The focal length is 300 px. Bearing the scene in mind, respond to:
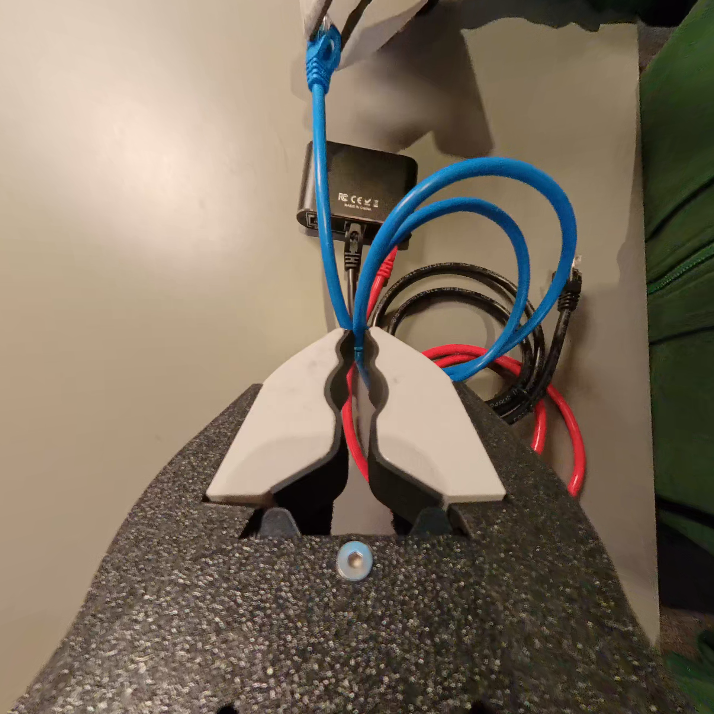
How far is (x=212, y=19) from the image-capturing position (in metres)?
0.219

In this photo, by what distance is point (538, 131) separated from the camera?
23.9 cm

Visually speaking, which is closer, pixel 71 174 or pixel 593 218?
pixel 71 174

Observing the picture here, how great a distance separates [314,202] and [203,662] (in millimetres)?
202

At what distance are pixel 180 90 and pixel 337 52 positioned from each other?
0.439 feet

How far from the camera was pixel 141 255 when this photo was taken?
7.54 inches

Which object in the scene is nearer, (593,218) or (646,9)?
(593,218)

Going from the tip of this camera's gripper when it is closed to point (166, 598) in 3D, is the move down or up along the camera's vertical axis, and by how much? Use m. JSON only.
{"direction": "down", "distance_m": 0.047}

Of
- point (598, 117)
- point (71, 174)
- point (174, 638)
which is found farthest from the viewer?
point (598, 117)

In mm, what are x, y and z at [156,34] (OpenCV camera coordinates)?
(-142, -229, 213)

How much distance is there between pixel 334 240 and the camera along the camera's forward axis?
0.207m

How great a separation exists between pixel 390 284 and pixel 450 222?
0.222ft

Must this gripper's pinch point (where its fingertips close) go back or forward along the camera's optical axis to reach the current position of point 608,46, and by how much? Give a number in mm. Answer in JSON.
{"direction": "forward", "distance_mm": 115}

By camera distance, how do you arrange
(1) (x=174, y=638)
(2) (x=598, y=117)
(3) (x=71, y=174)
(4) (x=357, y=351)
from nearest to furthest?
(1) (x=174, y=638) → (4) (x=357, y=351) → (3) (x=71, y=174) → (2) (x=598, y=117)

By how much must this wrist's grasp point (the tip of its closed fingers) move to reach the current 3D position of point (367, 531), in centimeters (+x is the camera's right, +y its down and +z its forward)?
(0.7, 11.8, 4.1)

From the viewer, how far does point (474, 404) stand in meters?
0.087

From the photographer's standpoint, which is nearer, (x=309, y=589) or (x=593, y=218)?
(x=309, y=589)

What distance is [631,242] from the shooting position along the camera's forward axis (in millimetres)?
235

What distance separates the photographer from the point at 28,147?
19.2 cm

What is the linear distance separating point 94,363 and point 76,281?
53 millimetres

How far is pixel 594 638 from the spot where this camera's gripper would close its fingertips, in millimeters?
118

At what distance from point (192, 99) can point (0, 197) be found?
0.136 meters

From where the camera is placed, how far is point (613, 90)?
0.829ft

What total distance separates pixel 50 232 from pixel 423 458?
0.258 m

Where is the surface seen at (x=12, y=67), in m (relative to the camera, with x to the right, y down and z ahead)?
(-0.227, -0.190, 0.197)

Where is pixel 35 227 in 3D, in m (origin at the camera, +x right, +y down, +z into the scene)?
(-0.200, -0.080, 0.186)

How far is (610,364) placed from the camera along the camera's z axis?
21.8 centimetres
